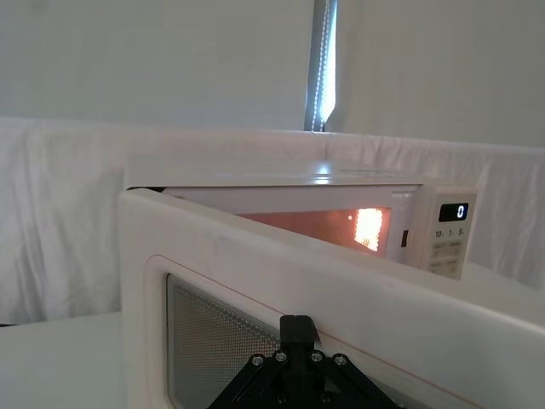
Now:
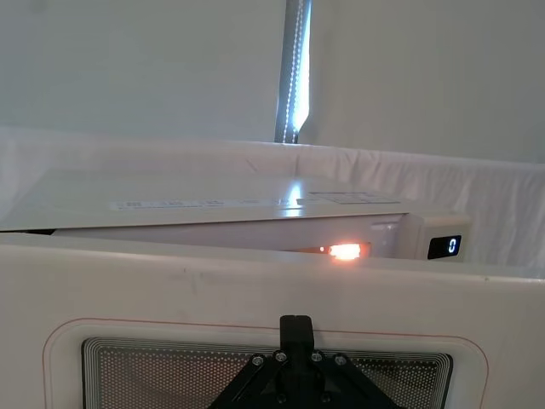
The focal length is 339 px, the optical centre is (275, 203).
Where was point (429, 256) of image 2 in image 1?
[440, 219]
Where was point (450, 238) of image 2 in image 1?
[459, 205]
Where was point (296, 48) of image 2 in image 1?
[323, 45]
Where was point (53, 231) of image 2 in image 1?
[163, 188]
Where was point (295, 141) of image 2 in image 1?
[322, 130]
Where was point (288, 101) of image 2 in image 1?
[316, 94]
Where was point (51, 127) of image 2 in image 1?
[113, 122]
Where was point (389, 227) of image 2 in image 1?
[406, 195]
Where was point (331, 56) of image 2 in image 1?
[356, 51]
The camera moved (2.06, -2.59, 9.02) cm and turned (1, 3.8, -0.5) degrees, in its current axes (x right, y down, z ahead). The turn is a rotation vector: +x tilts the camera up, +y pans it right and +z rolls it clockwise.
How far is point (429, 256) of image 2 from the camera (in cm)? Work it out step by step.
Match in image 1: (440, 219)
Lens distortion: small
Without the rotation = (440, 219) rotated by (-1, -3.8, 0.5) degrees = (413, 226)
Disparity in y = 226 − 256 = -30 px
Pixels from centre = 226 − 203 = 23 px
Depth = (focal length × move down − pixels from centre × move ahead) / disparity = (339 × (-2.59) − 23 × 9.02) / (-30) = (-878.01 − 207.46) / (-30) = -1085.47 / (-30) = 36.2 cm
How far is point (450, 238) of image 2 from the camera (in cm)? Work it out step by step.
Match in image 1: (459, 205)
Lens distortion: small
Without the rotation = (459, 205) rotated by (-1, -3.8, 0.5) degrees = (431, 212)
Disparity in y = 212 − 238 = -26 px
Pixels from centre = 212 − 203 = 9 px
Depth = (focal length × move down − pixels from centre × move ahead) / disparity = (339 × (-2.59) − 9 × 9.02) / (-26) = (-878.01 − 81.18) / (-26) = -959.19 / (-26) = 36.9 cm
